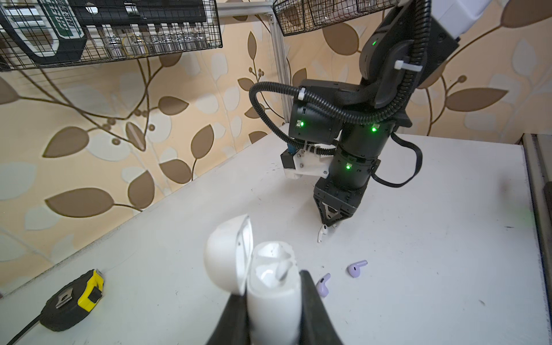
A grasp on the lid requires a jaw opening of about 1.9 cm.
